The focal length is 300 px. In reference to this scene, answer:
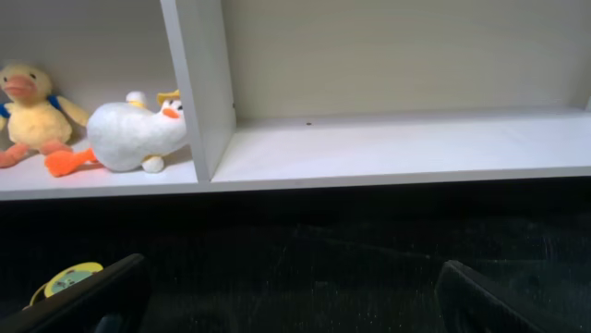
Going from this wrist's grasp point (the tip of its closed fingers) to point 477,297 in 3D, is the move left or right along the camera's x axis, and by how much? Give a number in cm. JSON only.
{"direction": "right", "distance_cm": 4.7}

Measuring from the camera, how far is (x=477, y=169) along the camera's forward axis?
306 millimetres

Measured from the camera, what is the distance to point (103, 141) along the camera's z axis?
317 millimetres

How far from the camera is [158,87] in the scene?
420 mm

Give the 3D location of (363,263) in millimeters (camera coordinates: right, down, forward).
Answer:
(74, 100, 324)

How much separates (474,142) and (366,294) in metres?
0.226

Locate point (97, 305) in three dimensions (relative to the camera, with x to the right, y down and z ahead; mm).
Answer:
(-46, 32, 71)

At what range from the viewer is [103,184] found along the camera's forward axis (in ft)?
1.047

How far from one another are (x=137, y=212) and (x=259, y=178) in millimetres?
227

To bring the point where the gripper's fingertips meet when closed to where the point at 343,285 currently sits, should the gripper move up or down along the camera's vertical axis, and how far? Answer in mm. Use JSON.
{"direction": "down", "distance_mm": 84}

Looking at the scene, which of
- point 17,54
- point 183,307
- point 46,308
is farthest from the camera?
point 17,54

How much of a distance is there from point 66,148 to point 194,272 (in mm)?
229

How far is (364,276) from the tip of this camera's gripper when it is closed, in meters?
0.233

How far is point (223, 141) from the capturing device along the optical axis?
373 mm

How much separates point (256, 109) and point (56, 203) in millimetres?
337

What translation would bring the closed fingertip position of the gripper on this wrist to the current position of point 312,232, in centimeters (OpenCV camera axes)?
(2.2, 4.7, 27.0)

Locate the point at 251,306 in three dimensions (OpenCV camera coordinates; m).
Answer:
(-0.040, 0.129, 0.283)

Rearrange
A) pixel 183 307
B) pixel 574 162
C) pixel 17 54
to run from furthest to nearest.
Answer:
1. pixel 17 54
2. pixel 574 162
3. pixel 183 307

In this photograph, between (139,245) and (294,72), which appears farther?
(294,72)

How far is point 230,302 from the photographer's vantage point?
0.289m

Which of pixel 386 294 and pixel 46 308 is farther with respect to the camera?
pixel 386 294

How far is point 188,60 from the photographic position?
0.271 m

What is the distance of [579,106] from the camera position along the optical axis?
45.6 cm

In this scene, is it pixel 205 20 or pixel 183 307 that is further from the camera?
pixel 205 20

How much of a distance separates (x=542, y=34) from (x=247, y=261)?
49.3 centimetres

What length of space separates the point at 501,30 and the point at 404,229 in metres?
0.306

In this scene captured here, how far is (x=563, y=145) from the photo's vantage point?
34.9cm
